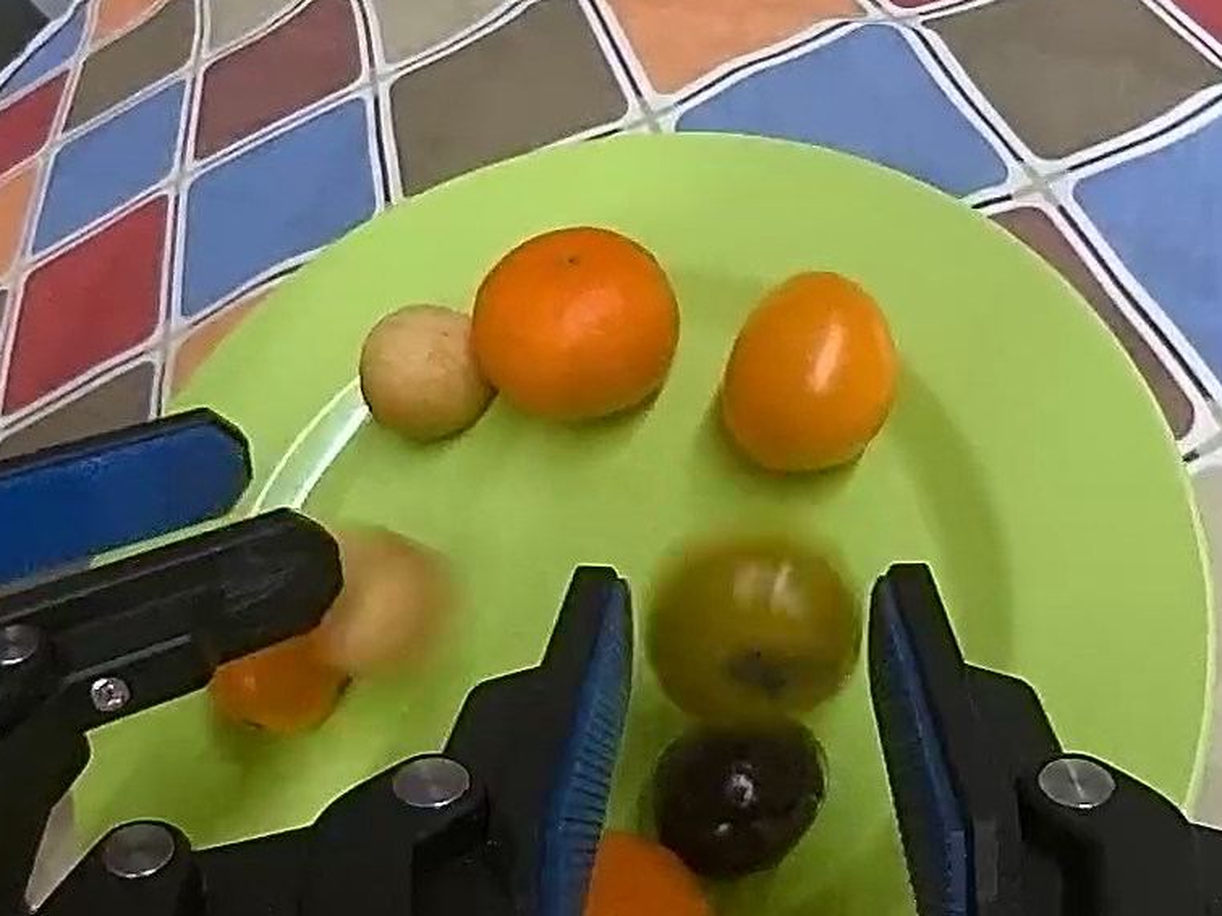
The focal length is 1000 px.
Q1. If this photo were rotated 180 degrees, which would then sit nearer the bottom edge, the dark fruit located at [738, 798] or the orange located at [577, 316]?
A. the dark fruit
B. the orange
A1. B

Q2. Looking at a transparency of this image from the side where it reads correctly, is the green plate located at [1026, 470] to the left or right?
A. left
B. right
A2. B

